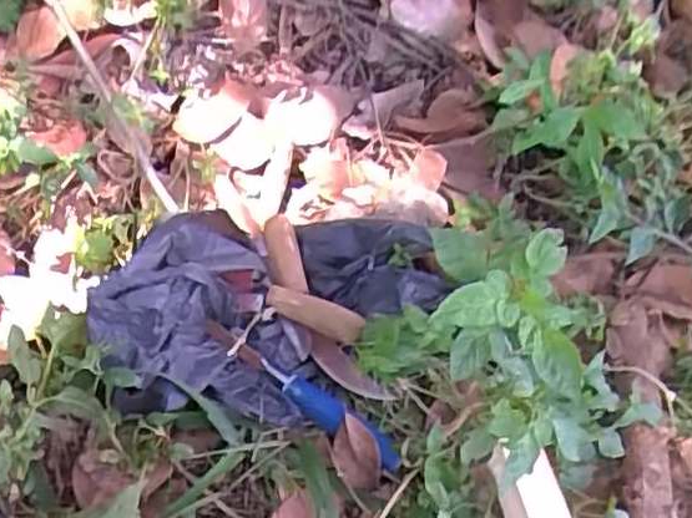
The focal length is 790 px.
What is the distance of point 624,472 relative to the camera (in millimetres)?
615

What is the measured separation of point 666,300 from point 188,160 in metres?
0.46

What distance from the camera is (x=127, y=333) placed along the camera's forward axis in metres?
0.57

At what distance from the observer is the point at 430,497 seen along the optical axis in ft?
1.83

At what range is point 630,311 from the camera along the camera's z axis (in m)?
0.68

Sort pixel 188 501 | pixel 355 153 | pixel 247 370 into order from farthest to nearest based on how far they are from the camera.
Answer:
pixel 355 153
pixel 247 370
pixel 188 501

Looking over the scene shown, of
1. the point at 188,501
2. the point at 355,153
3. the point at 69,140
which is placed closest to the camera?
the point at 188,501

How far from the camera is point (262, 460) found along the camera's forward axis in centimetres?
60.2

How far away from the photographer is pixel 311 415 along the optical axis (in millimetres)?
615

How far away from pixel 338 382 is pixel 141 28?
0.40 metres

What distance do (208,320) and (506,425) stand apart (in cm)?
26.6

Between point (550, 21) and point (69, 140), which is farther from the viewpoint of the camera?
point (550, 21)

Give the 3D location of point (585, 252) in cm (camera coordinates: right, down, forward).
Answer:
(22.0, -0.6, 73.1)

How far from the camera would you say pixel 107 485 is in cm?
56.4

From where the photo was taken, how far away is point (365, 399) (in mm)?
633

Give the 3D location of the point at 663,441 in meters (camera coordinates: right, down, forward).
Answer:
(0.242, 0.139, 0.607)

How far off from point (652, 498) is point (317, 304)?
28.9cm

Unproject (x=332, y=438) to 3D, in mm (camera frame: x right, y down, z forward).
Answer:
(-11, 139, 607)

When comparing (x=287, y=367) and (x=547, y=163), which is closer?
(x=287, y=367)

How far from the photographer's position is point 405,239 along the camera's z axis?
67.1 cm

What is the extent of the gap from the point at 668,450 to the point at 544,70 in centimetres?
30.5

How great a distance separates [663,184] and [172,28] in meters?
0.49

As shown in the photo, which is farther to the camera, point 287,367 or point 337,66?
point 337,66
